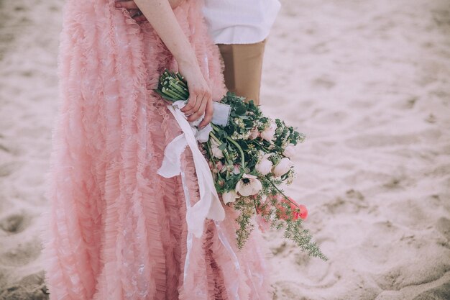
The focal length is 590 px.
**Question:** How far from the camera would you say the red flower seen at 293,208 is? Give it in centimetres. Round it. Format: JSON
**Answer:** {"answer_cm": 162}

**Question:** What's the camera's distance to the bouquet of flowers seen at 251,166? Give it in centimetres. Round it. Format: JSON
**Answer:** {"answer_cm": 158}

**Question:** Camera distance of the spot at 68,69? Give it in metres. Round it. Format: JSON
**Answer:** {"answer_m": 1.59}

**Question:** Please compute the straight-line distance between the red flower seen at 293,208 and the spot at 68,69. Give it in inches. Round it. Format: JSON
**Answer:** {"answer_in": 29}

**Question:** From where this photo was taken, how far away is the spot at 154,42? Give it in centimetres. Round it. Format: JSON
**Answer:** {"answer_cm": 157}

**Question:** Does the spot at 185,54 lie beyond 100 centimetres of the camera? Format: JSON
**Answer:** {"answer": true}

